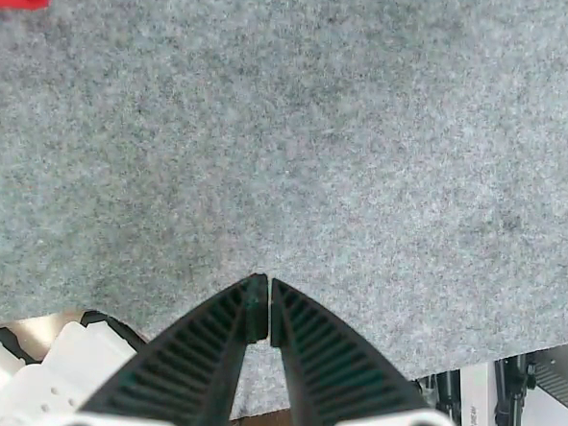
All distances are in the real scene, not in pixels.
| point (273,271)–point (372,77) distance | 127 mm |
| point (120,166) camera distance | 234 mm |
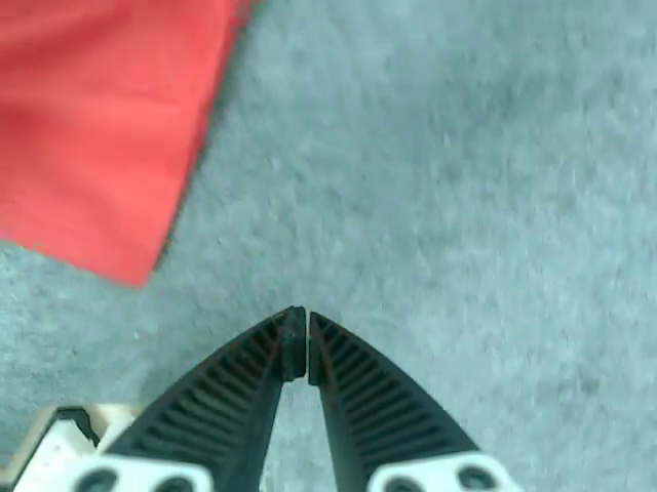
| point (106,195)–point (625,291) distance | 308 mm |
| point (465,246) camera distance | 270 mm |
